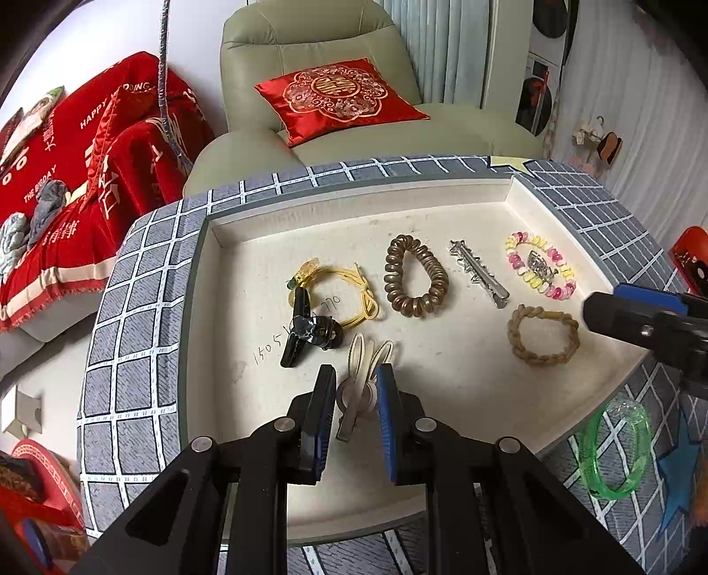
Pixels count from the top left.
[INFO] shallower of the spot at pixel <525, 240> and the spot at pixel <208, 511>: The spot at pixel <208, 511>.
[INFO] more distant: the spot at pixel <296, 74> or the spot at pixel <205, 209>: The spot at pixel <296, 74>.
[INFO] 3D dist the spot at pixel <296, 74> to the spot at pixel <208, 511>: 978 millimeters.
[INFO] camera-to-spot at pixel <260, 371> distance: 141 millimeters.
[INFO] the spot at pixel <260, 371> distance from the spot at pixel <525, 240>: 228 millimeters.
